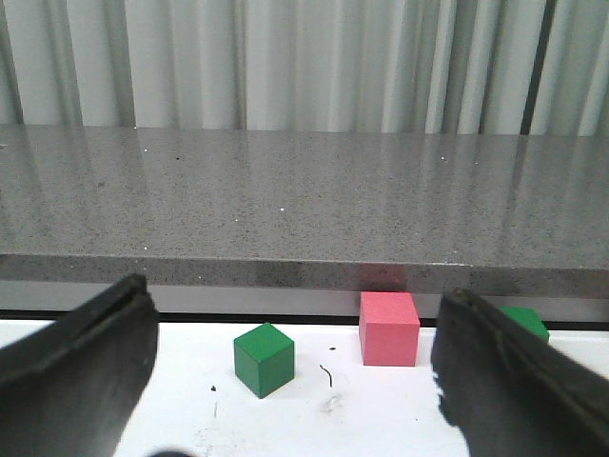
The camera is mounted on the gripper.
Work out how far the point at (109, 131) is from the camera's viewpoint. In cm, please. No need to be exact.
Close to 113 cm.
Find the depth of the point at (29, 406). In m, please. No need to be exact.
It's roughly 0.07 m from the lens.
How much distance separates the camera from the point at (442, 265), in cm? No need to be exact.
That's 56 cm.
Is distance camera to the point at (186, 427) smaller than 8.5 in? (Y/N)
N
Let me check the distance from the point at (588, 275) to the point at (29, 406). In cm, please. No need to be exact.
62 cm
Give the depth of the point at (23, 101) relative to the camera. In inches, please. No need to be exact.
That's 46 in.
